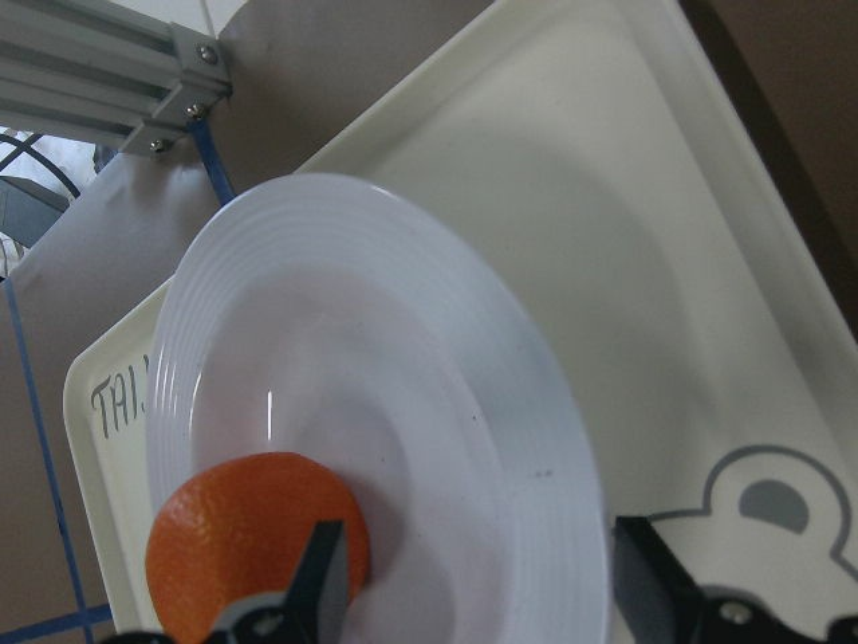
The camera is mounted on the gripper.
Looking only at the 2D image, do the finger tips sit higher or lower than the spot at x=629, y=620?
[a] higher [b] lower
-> a
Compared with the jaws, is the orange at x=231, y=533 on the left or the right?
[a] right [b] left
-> b
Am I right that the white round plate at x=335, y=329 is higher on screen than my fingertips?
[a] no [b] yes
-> b
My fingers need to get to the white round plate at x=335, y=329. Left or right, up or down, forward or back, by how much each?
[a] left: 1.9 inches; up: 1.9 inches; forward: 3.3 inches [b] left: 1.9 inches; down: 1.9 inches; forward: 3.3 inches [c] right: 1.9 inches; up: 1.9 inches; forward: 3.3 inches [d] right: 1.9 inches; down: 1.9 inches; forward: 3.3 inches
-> a
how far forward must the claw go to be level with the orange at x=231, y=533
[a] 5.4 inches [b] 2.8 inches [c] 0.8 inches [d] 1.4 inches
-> d
